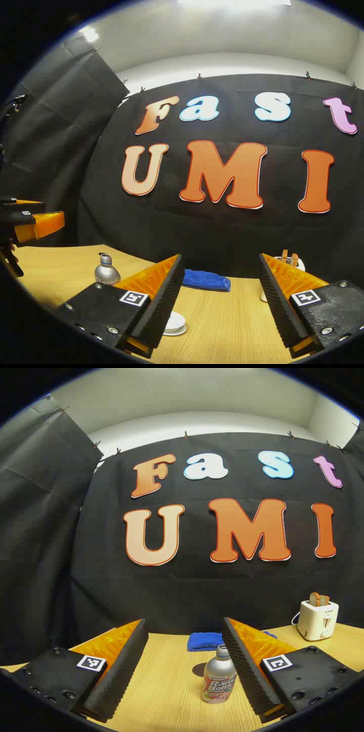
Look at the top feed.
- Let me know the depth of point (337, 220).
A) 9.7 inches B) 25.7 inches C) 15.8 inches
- C
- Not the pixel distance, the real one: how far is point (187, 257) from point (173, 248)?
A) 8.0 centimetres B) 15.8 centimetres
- A
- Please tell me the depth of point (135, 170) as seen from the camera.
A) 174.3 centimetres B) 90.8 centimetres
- B
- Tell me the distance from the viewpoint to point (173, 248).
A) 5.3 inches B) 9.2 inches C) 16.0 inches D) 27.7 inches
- D
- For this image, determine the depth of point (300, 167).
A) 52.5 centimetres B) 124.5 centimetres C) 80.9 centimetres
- A
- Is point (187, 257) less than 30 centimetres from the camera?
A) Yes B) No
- B
